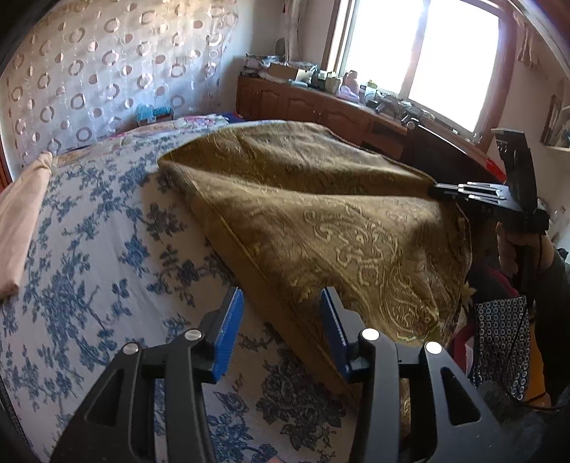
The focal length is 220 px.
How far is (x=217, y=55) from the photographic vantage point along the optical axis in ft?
4.725

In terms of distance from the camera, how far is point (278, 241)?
152 mm

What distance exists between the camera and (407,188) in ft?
0.813

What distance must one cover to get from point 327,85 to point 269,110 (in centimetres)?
54.3

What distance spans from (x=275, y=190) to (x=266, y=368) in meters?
0.166

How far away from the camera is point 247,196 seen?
0.604ft

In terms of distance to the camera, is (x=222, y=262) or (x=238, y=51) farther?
(x=238, y=51)

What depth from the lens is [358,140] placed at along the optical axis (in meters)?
1.215

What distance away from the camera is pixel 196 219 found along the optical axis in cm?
20.6

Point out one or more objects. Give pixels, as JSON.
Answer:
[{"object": "blue-flowered bedspread", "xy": [89, 278]}, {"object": "sunlit window", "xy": [438, 53]}]

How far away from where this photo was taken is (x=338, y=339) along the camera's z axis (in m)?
0.077

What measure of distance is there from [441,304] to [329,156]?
22.9cm

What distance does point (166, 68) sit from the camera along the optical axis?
1.274 meters

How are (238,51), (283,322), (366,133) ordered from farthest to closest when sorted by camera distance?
1. (238,51)
2. (366,133)
3. (283,322)

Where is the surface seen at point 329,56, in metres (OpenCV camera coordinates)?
(0.409, -1.581, 1.401)

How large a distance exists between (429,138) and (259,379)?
819 millimetres

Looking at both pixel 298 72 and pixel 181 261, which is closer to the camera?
pixel 181 261

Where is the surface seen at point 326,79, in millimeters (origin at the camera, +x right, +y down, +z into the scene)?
(362, -1310, 1453)
